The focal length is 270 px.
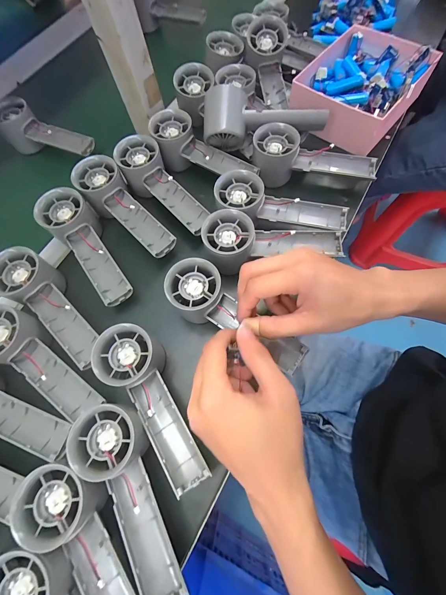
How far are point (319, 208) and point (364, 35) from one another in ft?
0.99

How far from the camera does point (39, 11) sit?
60.3 centimetres

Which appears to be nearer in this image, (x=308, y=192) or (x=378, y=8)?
(x=308, y=192)

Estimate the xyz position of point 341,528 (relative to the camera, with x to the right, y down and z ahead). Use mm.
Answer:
(157, 306, 357)

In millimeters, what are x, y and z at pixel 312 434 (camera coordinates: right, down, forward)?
(132, 202, 399)

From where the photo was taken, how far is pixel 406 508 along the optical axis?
0.29m

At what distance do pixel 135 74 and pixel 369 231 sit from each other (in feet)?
3.30

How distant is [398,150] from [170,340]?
0.70 m

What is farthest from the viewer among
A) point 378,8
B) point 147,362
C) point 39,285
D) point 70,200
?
point 378,8

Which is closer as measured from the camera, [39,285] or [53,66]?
[39,285]

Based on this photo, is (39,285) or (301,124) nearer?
(39,285)

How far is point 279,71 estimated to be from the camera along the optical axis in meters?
0.39

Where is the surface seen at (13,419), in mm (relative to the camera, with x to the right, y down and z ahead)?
(-206, 120, 267)

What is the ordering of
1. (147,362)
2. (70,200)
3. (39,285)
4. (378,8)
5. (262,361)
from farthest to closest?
(378,8)
(70,200)
(39,285)
(147,362)
(262,361)

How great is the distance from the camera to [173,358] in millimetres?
318

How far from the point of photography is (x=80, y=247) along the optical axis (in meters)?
0.33

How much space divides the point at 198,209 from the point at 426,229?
1199 millimetres

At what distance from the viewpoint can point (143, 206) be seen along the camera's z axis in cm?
33.9

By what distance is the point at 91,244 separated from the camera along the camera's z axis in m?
0.33

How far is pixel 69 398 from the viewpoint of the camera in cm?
27.3

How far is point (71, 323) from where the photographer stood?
0.31 m

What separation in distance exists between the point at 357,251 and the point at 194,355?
3.385 ft

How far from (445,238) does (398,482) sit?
1190 millimetres
